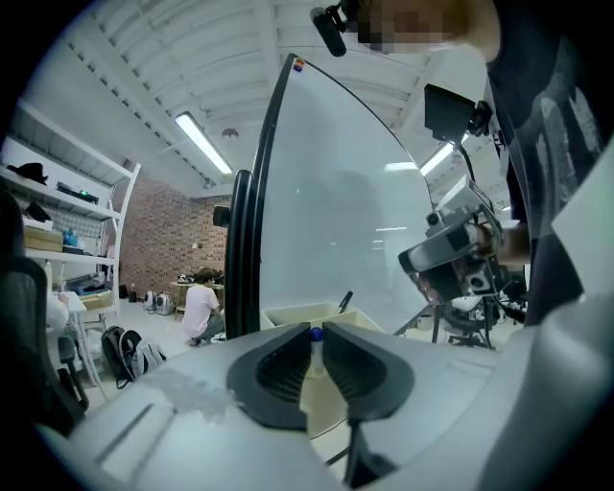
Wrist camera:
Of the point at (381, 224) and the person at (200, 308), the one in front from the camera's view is the point at (381, 224).
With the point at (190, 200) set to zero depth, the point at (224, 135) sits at -48.8 inches.
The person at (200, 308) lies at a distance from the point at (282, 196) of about 74.7 inches.
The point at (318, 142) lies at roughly 10.1 inches from the camera.
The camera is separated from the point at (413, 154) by 74.4 inches.
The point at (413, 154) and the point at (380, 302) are 110.0 inches apart.
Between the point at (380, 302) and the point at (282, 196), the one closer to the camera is the point at (282, 196).
